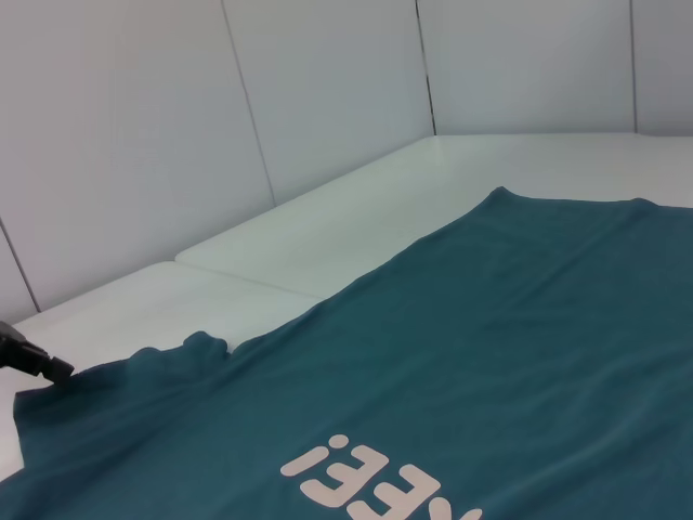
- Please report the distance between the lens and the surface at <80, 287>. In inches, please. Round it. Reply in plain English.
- The depth of the surface at <80, 287> is 35 in.
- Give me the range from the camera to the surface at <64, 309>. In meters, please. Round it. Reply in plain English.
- The surface at <64, 309> is at a depth of 0.83 m.
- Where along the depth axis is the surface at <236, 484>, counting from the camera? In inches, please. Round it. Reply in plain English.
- The estimated depth of the surface at <236, 484> from the camera is 17 in.
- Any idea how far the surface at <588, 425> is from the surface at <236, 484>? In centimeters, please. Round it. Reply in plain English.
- A straight line from the surface at <588, 425> to the surface at <236, 484> would be 23 cm long.
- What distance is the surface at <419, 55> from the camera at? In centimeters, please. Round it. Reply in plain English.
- The z-distance from the camera to the surface at <419, 55> is 120 cm.
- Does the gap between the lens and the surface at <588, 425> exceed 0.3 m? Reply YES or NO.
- YES.
